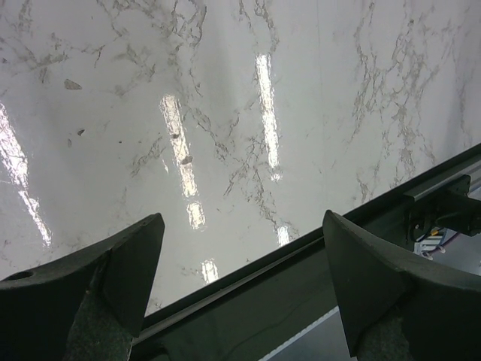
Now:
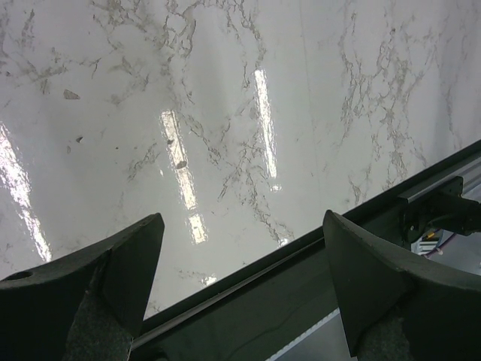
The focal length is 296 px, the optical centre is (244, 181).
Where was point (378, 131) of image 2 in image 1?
[389, 127]
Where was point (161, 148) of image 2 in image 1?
[167, 142]
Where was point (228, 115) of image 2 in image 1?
[237, 109]
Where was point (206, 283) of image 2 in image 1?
[208, 280]
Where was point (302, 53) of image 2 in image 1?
[316, 44]
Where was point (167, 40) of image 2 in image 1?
[175, 28]
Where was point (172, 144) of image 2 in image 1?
[178, 139]
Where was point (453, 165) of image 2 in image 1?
[461, 163]
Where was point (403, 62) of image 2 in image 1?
[419, 55]
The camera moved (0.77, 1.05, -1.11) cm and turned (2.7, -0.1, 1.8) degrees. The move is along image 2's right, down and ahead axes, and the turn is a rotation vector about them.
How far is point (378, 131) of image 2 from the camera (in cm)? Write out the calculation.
Match in image 1: (389, 127)
Lens distortion: small
With the camera's turn undone = (389, 127) rotated by (-2.7, 0.1, -1.8) degrees = (387, 137)
Shift in x = 387 - 378 = 9 px, too small to triangulate
Depth by eye ≈ 42.1 cm
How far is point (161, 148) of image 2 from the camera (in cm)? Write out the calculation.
Match in image 1: (167, 142)
Lens distortion: small
With the camera's turn undone = (167, 142) rotated by (-2.7, 0.1, -1.8) degrees = (167, 159)
Shift in y = 159 - 148 = 11 px
Pixels from centre = 159 - 181 = -22 px
Depth = (focal length × move down - pixels from centre × move ahead) / shift = (296 × 1.05 - (-22) × (-1.11)) / 11 = (310.8 - 24.42) / 11 = 286.38 / 11 = 26.0 cm
